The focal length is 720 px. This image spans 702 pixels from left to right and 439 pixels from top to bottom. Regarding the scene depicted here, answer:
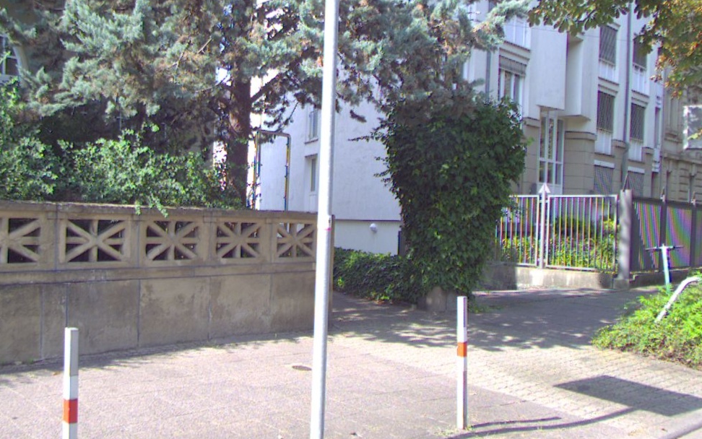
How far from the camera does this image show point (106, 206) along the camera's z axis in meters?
6.49

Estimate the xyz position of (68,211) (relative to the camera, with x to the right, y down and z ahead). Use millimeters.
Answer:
(-2560, -74, 6197)

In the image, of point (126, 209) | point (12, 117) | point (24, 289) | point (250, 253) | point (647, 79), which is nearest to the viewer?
point (24, 289)

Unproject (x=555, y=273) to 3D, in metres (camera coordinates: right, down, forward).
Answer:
(4.77, 1.25, 18.39)

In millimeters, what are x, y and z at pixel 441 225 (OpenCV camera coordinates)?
(1266, 91, 10804)

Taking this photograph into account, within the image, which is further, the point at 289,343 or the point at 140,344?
the point at 289,343

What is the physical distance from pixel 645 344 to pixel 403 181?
4072mm

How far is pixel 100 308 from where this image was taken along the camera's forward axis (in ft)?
21.2

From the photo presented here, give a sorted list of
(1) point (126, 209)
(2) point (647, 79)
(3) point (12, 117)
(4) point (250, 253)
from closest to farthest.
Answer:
(1) point (126, 209) < (3) point (12, 117) < (4) point (250, 253) < (2) point (647, 79)

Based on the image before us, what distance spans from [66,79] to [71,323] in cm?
256

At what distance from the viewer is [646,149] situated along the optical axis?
119 ft

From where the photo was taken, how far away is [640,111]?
3543 centimetres

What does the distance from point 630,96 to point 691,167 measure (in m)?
8.59

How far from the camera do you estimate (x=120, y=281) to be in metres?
6.65

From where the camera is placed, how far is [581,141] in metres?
30.7

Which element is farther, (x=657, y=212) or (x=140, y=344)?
(x=657, y=212)

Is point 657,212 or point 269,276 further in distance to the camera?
point 657,212

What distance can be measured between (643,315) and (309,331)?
13.3ft

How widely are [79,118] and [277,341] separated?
374cm

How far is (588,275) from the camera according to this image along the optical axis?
17894mm

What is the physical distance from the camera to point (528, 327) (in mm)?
10105

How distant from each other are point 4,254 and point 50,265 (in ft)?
2.51

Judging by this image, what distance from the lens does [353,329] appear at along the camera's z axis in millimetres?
8976
